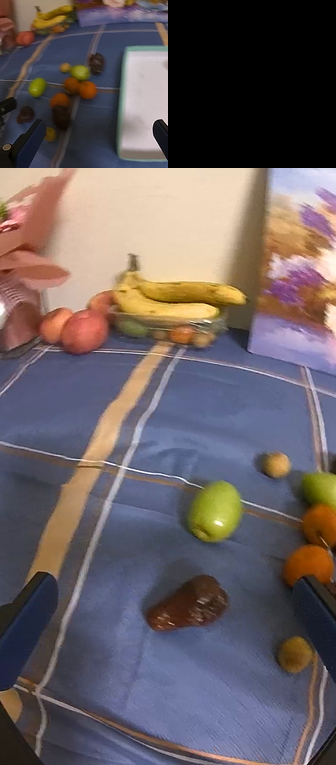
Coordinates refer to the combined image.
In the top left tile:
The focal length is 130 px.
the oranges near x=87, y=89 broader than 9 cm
No.
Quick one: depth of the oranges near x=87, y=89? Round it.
Roughly 23 cm.
